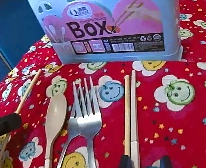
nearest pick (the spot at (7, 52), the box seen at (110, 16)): the box seen at (110, 16)
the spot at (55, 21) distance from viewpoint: 0.205 m
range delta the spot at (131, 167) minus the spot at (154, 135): -0.023 m
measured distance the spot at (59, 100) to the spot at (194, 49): 0.191 m
